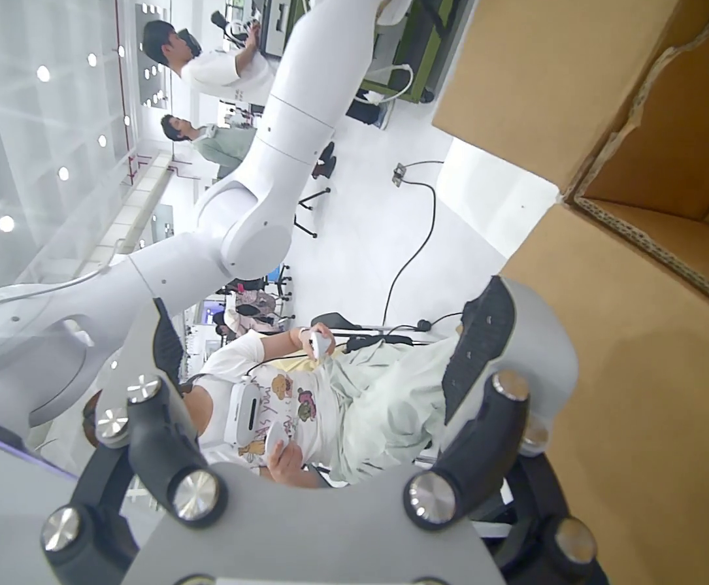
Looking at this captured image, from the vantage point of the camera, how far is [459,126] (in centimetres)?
28.0

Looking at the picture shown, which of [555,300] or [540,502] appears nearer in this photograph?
[540,502]

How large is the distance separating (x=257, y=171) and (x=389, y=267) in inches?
64.97

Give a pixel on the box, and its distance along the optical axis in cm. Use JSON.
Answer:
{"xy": [639, 342], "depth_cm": 15.4}

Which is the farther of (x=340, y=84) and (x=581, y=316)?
(x=340, y=84)

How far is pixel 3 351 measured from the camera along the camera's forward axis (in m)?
0.234

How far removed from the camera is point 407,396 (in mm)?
666

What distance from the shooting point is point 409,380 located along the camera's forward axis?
2.252 ft

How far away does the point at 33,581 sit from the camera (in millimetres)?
135

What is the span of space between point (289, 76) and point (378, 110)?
6.530ft

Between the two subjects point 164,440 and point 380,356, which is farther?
point 380,356

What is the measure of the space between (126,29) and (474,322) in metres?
7.318

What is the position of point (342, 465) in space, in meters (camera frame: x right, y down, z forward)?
(-0.038, 0.484, 0.873)

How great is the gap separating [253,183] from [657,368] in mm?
359

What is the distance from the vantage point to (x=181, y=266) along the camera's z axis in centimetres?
33.6

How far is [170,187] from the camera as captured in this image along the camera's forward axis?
5.007 metres

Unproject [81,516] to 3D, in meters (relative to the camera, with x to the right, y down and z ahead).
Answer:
(-0.056, 0.047, 0.057)

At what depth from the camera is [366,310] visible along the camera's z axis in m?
2.200
